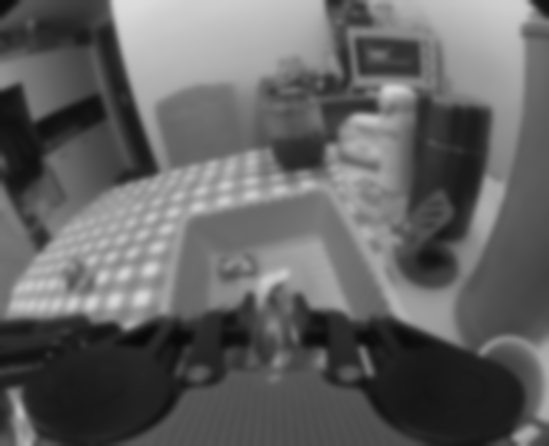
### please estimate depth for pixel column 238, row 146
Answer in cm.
119.5cm

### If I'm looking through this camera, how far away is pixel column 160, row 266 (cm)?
37.1cm

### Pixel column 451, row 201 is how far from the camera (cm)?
27.6cm

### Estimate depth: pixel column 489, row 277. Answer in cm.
17.4cm

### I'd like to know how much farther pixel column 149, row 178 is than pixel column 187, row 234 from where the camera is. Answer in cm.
35.8cm

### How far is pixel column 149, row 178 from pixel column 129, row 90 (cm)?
278.1cm

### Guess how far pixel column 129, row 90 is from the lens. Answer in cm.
241.9cm

